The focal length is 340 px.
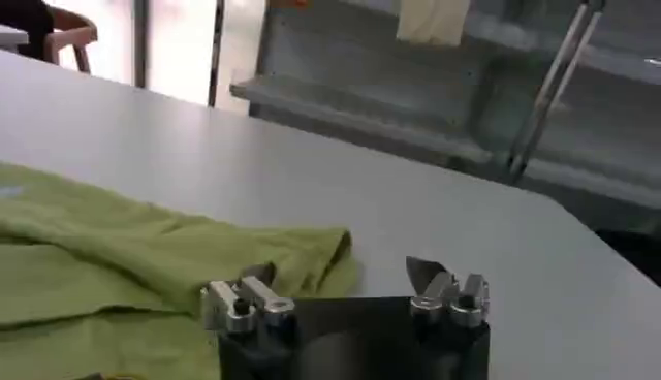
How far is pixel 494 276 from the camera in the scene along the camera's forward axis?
13.07 inches

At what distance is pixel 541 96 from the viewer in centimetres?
95.2

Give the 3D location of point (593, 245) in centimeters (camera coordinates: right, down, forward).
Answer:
(35.8, 6.7, 46.8)

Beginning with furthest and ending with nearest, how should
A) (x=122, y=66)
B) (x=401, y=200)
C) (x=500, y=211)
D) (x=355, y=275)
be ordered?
(x=122, y=66) → (x=500, y=211) → (x=401, y=200) → (x=355, y=275)

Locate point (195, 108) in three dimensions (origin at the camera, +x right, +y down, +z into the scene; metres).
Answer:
(-0.240, -0.151, 0.588)

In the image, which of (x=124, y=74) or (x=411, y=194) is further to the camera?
(x=124, y=74)

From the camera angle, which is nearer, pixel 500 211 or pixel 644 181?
pixel 500 211

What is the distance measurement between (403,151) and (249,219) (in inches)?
49.67

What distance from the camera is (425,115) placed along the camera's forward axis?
1.433m

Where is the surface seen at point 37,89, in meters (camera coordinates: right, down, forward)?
(-0.428, -0.154, 0.488)

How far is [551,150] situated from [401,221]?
1358 millimetres

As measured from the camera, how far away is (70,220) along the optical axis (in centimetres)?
25.4

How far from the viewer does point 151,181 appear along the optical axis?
1.103 feet

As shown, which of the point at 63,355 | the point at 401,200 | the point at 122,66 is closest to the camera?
the point at 63,355

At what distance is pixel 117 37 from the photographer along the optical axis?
5.724ft

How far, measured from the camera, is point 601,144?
1417 mm

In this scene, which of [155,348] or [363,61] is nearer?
[155,348]

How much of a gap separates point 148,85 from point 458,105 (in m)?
1.571

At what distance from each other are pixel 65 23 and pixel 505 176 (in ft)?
6.605

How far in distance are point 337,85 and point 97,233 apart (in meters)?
1.322

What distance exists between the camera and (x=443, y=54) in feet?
4.485

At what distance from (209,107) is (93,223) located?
0.400 m

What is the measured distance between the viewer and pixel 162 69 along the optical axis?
5.764 ft
